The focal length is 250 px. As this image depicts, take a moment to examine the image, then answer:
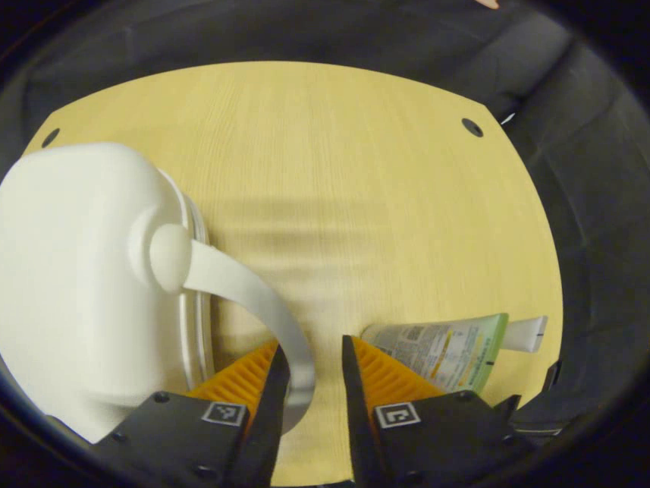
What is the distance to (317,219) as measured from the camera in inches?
9.61

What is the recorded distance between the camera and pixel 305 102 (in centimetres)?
29.5

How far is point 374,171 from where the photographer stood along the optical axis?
276 mm

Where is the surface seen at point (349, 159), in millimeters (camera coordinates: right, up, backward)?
(29, 114, -274)

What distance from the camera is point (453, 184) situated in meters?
0.30

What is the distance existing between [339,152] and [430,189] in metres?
0.13

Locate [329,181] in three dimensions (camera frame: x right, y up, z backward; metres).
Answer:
(0.005, 0.078, -0.260)

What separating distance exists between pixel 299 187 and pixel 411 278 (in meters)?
0.16

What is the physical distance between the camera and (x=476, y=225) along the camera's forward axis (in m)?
0.28

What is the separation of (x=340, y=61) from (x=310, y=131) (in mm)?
537

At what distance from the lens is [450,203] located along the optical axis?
11.24 inches

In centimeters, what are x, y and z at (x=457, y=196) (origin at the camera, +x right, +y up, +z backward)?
(18.2, 7.2, -29.2)

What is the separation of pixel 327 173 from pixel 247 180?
0.292 feet

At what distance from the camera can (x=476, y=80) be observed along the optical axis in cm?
52.7

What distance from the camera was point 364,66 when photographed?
0.56m

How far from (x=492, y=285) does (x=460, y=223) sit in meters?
0.11

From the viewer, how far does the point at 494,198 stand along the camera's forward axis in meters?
0.31

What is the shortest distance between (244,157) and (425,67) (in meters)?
0.84
